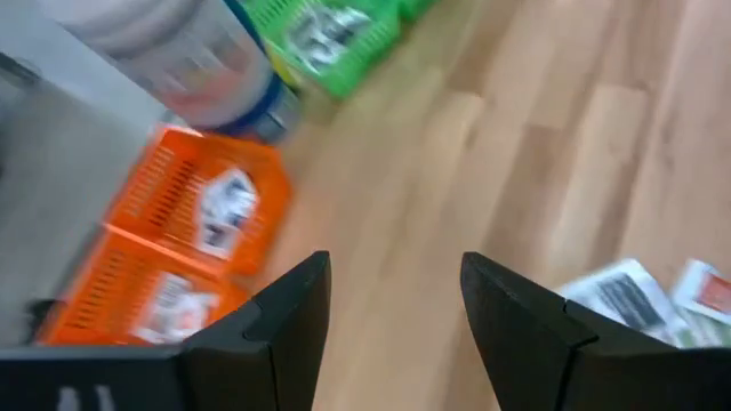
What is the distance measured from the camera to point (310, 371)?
3.20 inches

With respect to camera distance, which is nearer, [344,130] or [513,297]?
[513,297]

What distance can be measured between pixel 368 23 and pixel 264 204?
0.710ft

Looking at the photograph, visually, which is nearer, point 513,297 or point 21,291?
point 513,297

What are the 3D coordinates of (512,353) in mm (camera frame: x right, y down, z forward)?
(30, 30, 77)

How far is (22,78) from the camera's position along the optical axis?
2315mm

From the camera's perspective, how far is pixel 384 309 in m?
0.291

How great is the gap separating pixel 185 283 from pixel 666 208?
15.79 inches

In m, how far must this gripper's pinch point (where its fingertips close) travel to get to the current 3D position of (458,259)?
0.190

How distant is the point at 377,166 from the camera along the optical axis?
340 millimetres

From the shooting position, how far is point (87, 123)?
6.432 feet

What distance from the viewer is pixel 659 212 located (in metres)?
0.258

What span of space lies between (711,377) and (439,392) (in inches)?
9.73

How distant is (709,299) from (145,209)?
0.458 meters

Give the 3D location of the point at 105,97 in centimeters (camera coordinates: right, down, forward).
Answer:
(-143.2, -60.7, 199.9)

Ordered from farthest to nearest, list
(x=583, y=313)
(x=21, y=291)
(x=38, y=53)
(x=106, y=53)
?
(x=38, y=53)
(x=21, y=291)
(x=106, y=53)
(x=583, y=313)

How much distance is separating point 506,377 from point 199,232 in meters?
0.345

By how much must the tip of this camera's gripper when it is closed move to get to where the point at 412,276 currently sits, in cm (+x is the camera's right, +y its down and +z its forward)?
(2.6, 3.5, 18.5)

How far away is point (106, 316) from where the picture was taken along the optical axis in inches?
13.61

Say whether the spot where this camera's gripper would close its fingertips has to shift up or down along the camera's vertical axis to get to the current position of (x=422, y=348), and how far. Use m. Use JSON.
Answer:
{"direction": "down", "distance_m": 0.085}

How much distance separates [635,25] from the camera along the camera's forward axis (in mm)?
314

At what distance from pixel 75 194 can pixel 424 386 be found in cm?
211.0

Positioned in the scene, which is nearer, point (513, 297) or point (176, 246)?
point (513, 297)

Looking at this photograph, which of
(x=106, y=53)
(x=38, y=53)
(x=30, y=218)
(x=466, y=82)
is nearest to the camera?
(x=106, y=53)

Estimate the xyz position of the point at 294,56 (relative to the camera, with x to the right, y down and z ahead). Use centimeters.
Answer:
(-8.2, -17.0, 41.1)

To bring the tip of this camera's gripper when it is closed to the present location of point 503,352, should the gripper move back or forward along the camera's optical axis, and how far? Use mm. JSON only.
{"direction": "back", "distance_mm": 29}

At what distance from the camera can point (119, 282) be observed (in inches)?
13.78
